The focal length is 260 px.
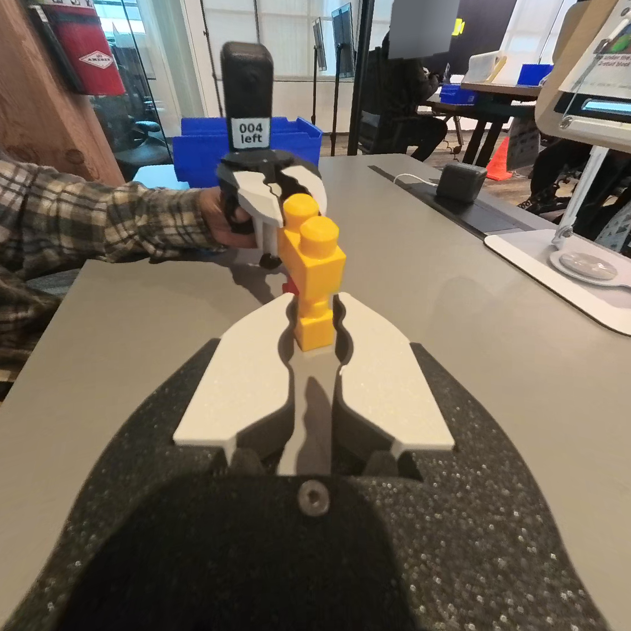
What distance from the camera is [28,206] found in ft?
1.05

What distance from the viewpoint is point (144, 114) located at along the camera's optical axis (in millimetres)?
2386

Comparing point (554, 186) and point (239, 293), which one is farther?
point (554, 186)

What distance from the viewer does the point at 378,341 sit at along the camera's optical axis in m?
0.09

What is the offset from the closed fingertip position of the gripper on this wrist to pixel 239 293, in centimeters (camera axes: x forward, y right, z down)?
(17.1, -9.1, -1.6)

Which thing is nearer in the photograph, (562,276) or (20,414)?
(20,414)

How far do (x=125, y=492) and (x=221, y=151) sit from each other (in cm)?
57.8

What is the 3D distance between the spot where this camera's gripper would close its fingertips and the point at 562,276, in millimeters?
387

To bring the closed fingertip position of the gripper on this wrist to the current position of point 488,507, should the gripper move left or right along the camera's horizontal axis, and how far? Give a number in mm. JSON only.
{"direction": "right", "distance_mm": 34}

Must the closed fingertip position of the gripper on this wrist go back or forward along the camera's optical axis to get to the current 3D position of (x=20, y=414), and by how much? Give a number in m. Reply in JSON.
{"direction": "forward", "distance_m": 0.059}

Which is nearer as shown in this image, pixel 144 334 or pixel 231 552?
pixel 231 552

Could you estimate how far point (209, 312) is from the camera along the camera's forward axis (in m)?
0.29

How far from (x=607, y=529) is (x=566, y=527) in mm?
24

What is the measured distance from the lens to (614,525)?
0.528 ft

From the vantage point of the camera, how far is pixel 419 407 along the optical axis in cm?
7.1

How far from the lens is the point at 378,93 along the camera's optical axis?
2.05m

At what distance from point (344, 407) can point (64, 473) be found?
0.710 ft

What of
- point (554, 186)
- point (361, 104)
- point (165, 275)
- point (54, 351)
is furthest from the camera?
point (554, 186)

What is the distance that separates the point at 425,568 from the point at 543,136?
334.0 centimetres

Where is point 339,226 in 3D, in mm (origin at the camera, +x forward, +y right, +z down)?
(455, 42, -153)

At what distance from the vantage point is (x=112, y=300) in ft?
0.99

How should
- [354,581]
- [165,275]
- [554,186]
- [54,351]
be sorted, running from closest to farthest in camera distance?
1. [354,581]
2. [54,351]
3. [165,275]
4. [554,186]

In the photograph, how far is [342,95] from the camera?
435.3 cm

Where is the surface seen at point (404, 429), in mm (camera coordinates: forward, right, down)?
(66, 22, 28)

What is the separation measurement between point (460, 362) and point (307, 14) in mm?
5605

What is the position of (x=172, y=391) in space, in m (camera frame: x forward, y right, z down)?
(0.074, -0.040, 0.021)
